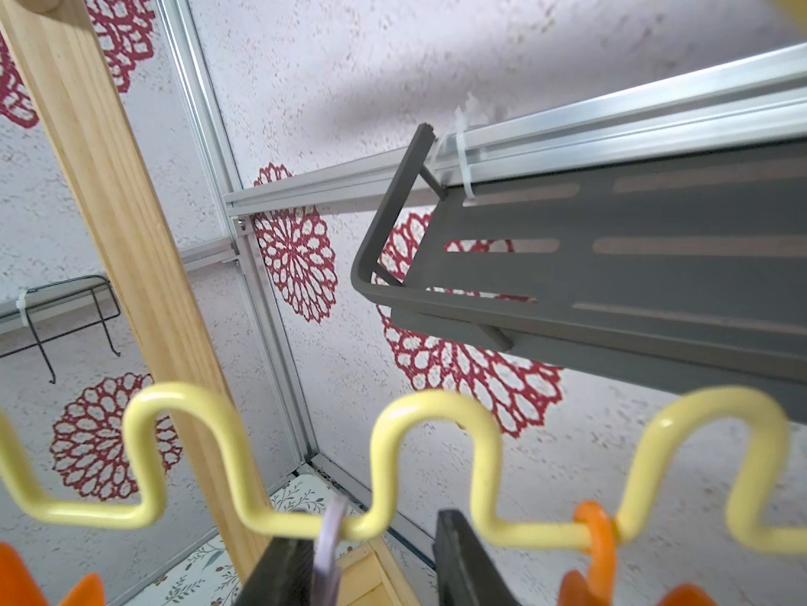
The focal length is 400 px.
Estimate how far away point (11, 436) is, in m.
0.077
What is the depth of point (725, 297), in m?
0.142
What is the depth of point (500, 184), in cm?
24.3
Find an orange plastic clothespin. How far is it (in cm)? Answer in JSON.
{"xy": [585, 592], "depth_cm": 8.0}
